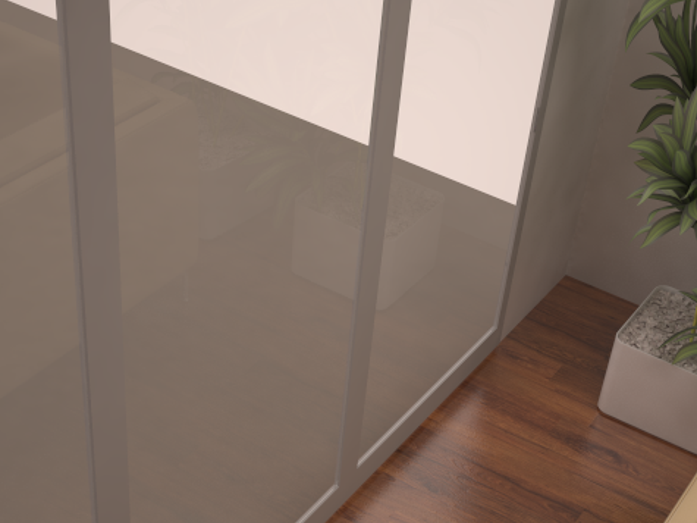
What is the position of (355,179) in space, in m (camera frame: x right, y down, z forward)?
(0.02, -0.19, 3.18)

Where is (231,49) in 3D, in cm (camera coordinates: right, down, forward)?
(-22, -39, 253)

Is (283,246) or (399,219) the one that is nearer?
(283,246)

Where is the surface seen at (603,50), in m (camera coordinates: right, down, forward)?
(0.86, -0.70, 4.46)

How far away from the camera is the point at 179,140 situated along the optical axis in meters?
2.49

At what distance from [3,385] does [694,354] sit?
2425mm

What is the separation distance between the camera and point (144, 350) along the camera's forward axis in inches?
104

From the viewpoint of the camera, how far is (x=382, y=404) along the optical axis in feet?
12.8

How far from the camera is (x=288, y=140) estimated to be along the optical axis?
9.30 ft

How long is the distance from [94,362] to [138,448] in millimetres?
336

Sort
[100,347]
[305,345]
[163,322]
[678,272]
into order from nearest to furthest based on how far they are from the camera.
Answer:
[100,347] < [163,322] < [305,345] < [678,272]

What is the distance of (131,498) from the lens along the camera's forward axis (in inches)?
110

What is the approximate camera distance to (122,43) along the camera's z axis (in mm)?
2247

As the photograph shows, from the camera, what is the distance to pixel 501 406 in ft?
14.4

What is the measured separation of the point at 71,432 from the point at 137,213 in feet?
1.46

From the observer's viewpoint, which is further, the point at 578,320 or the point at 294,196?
the point at 578,320

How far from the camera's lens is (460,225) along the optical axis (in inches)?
153

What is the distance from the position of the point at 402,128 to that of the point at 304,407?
2.50 ft

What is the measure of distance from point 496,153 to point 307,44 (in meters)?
1.29

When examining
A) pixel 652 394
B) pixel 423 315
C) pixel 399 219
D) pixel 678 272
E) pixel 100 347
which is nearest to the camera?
pixel 100 347

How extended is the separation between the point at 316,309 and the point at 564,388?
60.4 inches

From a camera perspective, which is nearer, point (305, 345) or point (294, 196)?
point (294, 196)

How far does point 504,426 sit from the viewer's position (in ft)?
14.1
